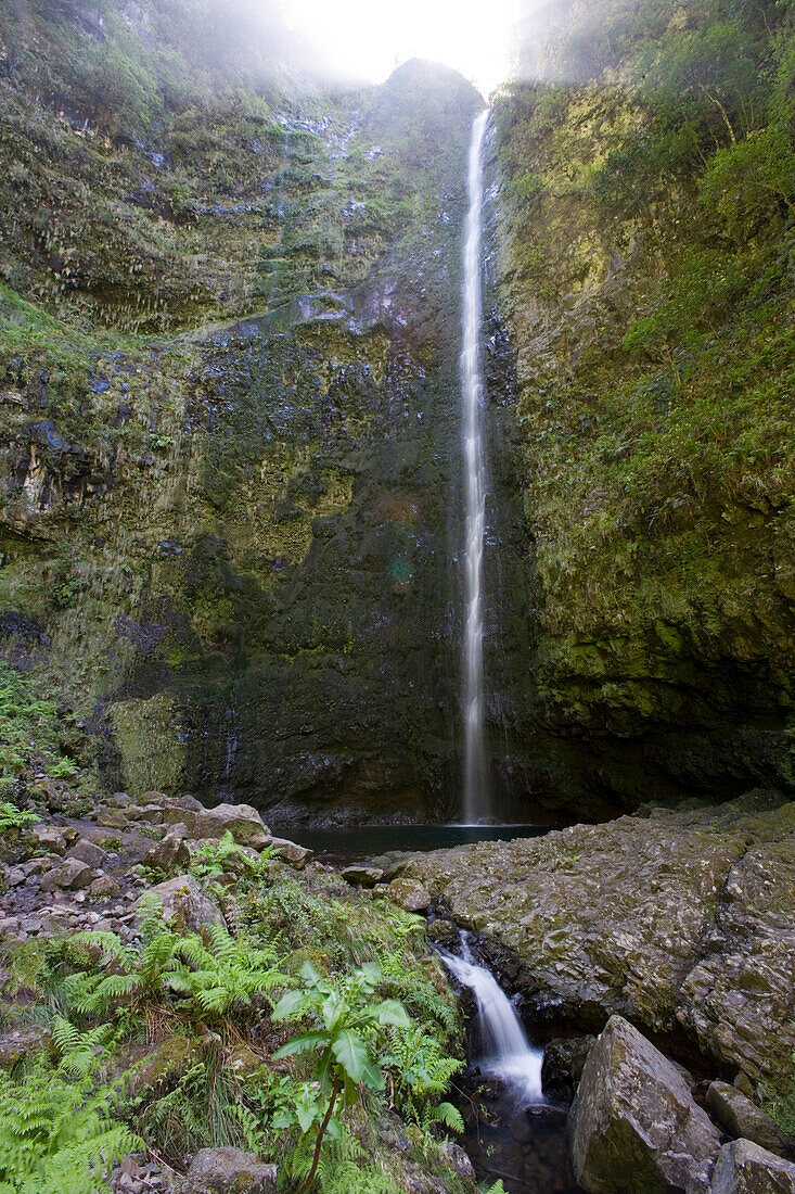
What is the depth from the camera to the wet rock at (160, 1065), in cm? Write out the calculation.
Edge pixels: (134, 1096), (194, 1040)
Physical size across the line of sight ≈ 35.7 cm
Apparent size = √((194 - 134)² + (1096 - 1040)²) = 82 px
Focal length ≈ 560 px
Distance = focal length × physical size / apparent size = 560 × 35.7 / 82 = 243.8 cm
